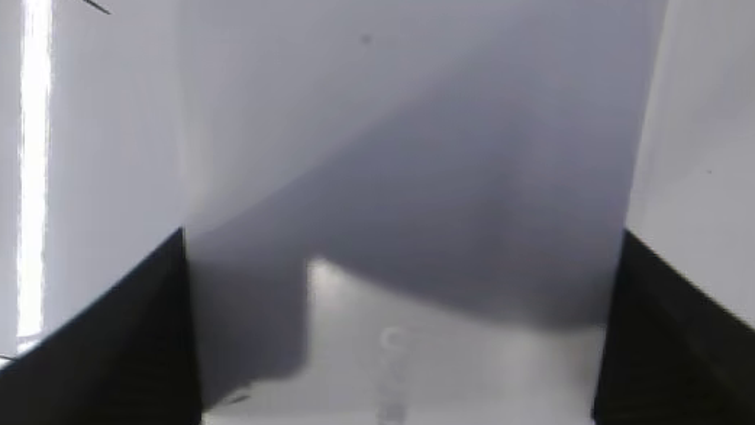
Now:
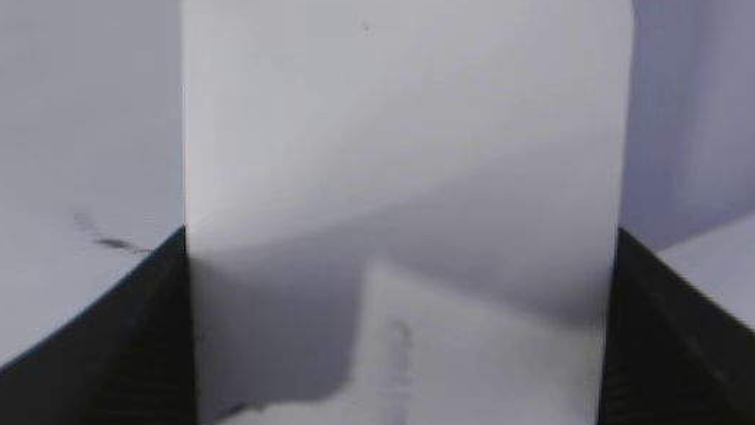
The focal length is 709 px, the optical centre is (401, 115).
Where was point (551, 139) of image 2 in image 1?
out of view
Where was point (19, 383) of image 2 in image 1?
on the gripper
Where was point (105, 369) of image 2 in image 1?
on the gripper
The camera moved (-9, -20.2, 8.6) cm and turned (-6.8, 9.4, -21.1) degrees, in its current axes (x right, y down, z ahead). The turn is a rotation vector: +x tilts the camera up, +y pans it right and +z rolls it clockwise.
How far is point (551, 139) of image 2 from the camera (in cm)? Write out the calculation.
Match in image 1: out of view, so can't triangulate
Depth by eye ≈ 9.6 cm
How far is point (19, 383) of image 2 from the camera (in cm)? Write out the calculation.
Match in image 1: it moves with the camera, so can't triangulate
Depth by eye ≈ 7.4 cm
